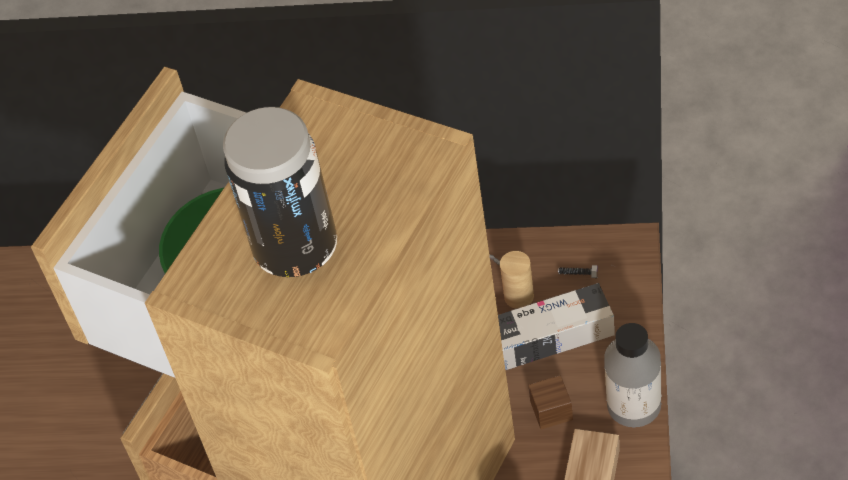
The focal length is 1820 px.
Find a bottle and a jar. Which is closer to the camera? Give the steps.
Bottle: pixel (633, 377), depth ≈ 168.6 cm
Jar: pixel (280, 191), depth ≈ 125.4 cm
Depths: 125.4 < 168.6
Answer: jar
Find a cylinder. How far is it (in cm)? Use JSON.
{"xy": [517, 279], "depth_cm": 181.0}
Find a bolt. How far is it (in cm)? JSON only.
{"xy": [580, 271], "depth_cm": 186.0}
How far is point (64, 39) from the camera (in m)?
1.989
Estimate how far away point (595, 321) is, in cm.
178.9
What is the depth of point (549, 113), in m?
2.059
